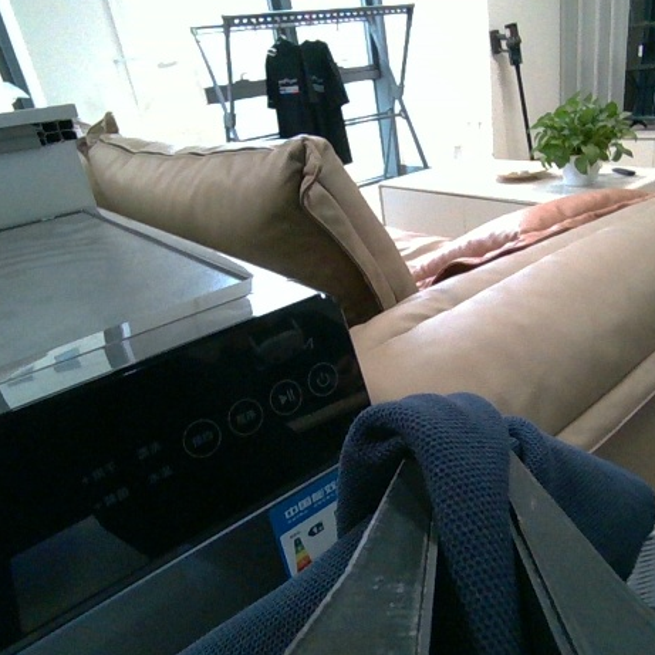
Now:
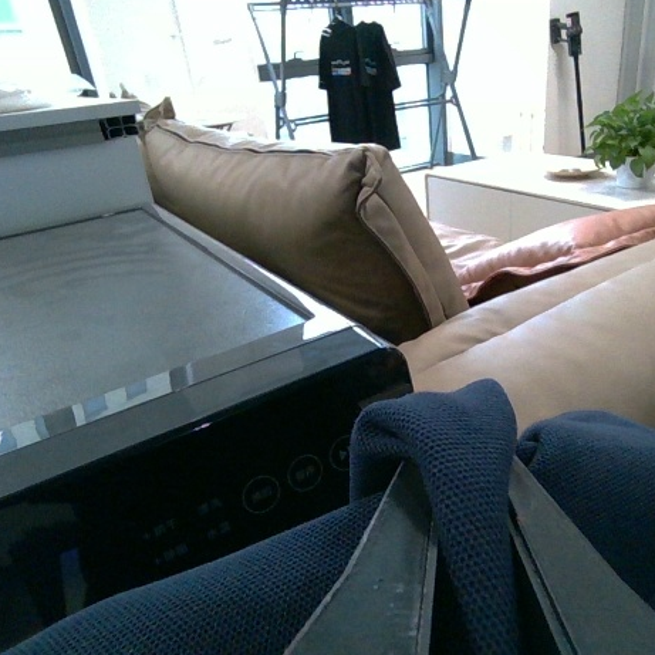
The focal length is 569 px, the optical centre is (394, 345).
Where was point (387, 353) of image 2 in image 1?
[323, 298]
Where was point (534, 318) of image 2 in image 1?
[481, 292]
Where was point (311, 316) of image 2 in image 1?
[249, 276]
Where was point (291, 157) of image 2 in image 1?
[234, 155]
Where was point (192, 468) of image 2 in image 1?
[128, 410]
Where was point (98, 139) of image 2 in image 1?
[35, 145]
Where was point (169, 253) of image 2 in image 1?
[111, 243]
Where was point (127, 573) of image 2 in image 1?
[66, 517]
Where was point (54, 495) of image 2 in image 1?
out of view
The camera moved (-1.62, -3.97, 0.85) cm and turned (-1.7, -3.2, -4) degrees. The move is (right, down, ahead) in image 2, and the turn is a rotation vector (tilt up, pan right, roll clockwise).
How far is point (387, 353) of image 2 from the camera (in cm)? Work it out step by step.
Same point in image 1: (323, 298)
Lens distortion: small
Without the rotation = (323, 298) rotated by (1.7, 3.2, 4) degrees = (359, 278)
Parallax in y = 278 - 353 = -75 px
Pixels from centre = 278 - 345 = -67 px
Depth = (focal length · move down - pixels from centre · move ahead) / parallax = (569 · (-3.97) - (-67) · 0.85) / (-75) = (-2258.93 - (-56.95)) / (-75) = -2201.98 / (-75) = 29.4 cm
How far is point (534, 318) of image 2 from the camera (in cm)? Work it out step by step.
Same point in image 1: (481, 292)
Lens distortion: small
Without the rotation = (481, 292) rotated by (1.7, 3.2, 4) degrees = (518, 282)
Parallax in y = 282 - 318 = -36 px
Pixels from centre = 282 - 345 = -63 px
Depth = (focal length · move down - pixels from centre · move ahead) / parallax = (569 · (-3.97) - (-63) · 0.85) / (-36) = (-2258.93 - (-53.55)) / (-36) = -2205.38 / (-36) = 61.3 cm
